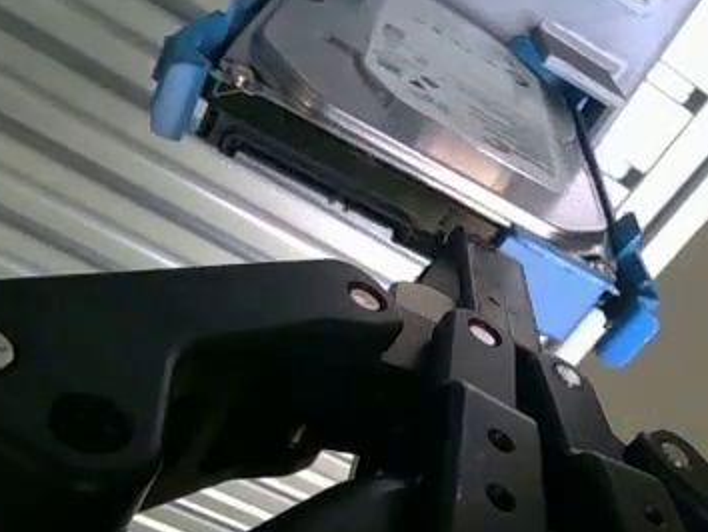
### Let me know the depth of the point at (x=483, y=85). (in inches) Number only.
9.0

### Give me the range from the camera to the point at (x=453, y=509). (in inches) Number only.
3.0

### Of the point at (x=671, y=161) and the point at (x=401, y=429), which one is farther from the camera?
point at (x=671, y=161)

